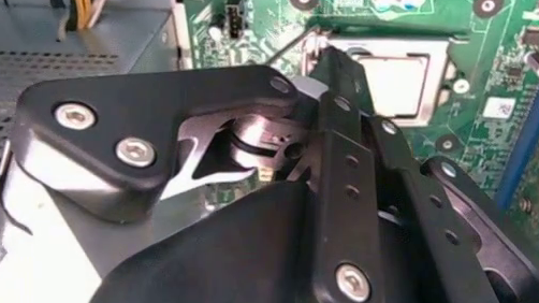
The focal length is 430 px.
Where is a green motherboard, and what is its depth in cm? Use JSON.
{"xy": [497, 17], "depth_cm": 17.6}
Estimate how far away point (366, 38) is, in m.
0.18
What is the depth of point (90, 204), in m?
0.07
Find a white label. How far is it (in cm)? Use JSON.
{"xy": [497, 106], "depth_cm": 20.2}
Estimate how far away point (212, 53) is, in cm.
19.0
